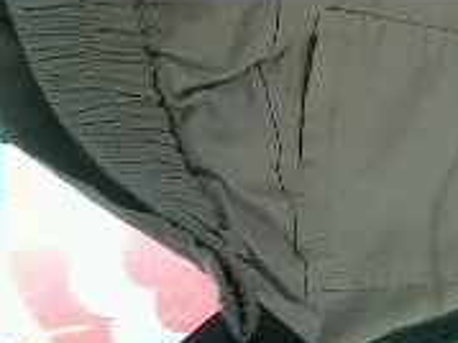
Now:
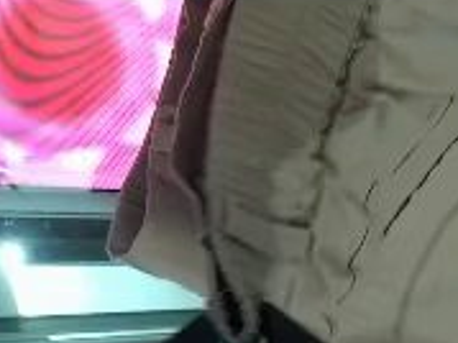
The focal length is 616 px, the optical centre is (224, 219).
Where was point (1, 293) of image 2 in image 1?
out of view
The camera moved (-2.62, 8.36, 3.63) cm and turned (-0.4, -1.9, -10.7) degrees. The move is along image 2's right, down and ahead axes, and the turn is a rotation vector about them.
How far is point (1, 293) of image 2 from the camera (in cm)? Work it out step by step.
Match in image 1: out of view, so can't triangulate
Depth by eye ≈ 25.6 cm
